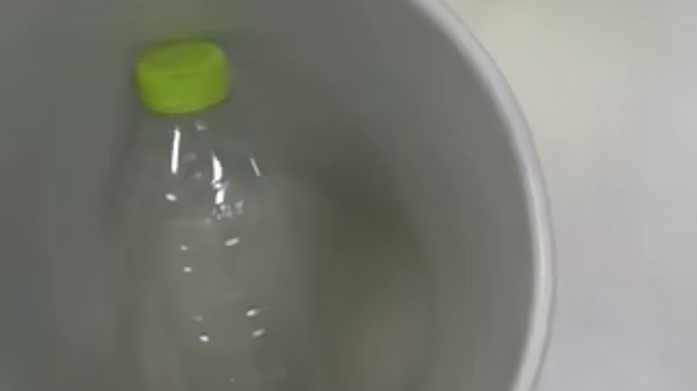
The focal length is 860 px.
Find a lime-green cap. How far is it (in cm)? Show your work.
Location: (179, 74)
Endpoints: (137, 77), (229, 77)
Size in the image = 229 − 137 = 92 px
Real size ≈ 3.1 cm
Depth = focal length × real size / size in the image = 860 × 3.1 / 92 = 29.0 cm
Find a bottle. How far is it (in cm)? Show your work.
Location: (222, 268)
Endpoints: (127, 256), (325, 254)
Size in the image = √((325 − 127)² + (256 − 254)²) = 198 px
Real size ≈ 9.0 cm
Depth = focal length × real size / size in the image = 860 × 9.0 / 198 = 39.1 cm
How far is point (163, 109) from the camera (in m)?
0.30
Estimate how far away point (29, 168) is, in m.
0.30
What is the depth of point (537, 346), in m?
0.22
